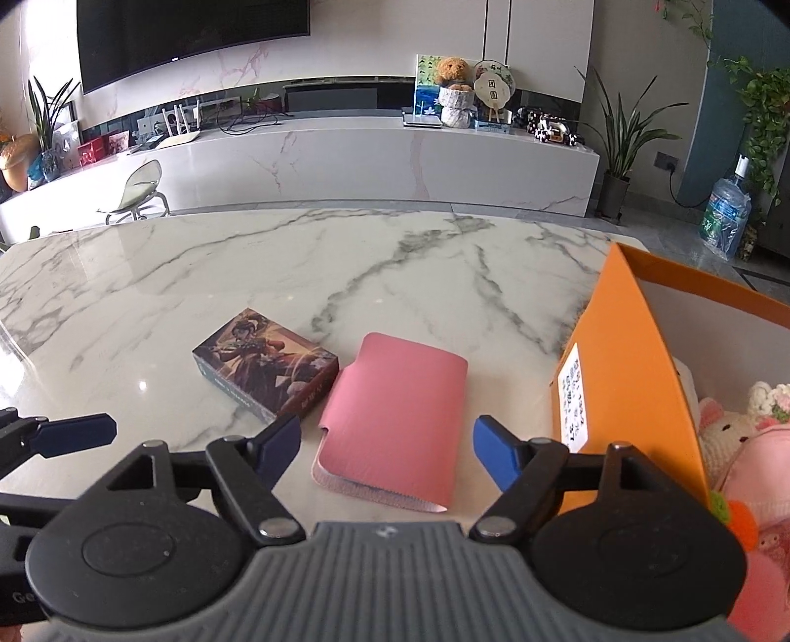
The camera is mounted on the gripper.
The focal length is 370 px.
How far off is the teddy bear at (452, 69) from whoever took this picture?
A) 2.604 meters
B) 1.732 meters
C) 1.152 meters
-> C
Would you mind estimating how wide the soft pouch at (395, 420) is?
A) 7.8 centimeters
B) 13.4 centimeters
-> A
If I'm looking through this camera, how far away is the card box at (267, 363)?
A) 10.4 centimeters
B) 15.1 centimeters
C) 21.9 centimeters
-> C
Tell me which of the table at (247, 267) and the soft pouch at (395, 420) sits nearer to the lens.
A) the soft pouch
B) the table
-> A
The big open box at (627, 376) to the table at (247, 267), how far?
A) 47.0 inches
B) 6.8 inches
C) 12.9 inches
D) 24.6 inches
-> C
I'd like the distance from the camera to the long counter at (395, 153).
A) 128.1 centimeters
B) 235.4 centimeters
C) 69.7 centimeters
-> A
